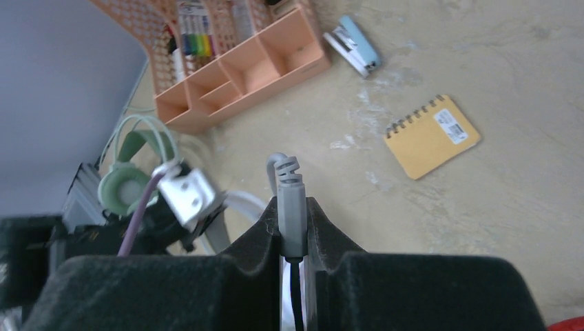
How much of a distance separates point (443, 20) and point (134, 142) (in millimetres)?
589

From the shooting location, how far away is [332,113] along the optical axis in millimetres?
503

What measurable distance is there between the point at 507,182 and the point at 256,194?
388 millimetres

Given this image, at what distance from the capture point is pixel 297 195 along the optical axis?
4.15 inches

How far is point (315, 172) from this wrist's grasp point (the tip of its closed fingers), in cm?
35.7

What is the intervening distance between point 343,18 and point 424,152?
0.251 m

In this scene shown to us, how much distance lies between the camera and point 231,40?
1.858ft

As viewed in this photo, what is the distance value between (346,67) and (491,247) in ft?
1.118

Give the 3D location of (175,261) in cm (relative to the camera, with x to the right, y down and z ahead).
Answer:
(-1.4, 1.0, 3.4)

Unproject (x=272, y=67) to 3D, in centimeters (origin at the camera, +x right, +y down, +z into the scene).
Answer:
(-4.5, -18.5, 53.6)

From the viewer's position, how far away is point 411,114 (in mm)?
446

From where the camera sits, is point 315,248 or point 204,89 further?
point 204,89

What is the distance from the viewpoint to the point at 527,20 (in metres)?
0.394

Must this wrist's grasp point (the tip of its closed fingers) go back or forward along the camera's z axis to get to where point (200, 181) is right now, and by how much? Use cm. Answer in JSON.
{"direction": "forward", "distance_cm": 15.4}

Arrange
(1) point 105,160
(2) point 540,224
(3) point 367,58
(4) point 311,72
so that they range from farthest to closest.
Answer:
1. (1) point 105,160
2. (4) point 311,72
3. (3) point 367,58
4. (2) point 540,224

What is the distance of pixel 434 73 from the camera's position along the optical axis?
0.438 m

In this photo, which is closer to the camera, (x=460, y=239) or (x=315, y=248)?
(x=315, y=248)

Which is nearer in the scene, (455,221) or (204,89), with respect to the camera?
(455,221)

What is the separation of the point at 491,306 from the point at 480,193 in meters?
0.429

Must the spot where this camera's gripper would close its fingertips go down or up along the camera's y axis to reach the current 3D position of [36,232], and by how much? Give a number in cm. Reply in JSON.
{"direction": "down", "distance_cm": 4.3}

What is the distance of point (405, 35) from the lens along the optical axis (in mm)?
463

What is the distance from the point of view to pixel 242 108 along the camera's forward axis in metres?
0.572

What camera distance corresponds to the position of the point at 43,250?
28.1 cm

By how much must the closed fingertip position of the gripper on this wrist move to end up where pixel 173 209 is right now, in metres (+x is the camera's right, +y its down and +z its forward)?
(-0.137, 0.029, 0.182)

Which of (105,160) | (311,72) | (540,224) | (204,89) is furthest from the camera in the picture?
(105,160)

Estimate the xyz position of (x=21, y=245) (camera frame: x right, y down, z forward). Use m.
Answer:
(-0.250, 0.068, 0.268)

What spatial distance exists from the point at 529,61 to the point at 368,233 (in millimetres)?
317
